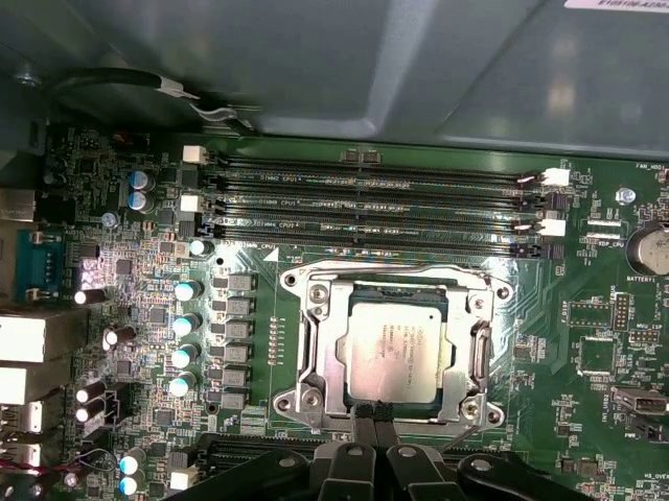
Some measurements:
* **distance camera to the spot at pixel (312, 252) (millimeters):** 184
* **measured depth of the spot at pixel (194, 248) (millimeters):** 176
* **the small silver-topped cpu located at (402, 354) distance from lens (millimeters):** 177
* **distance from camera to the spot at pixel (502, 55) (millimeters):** 102
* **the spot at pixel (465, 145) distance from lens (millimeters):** 179
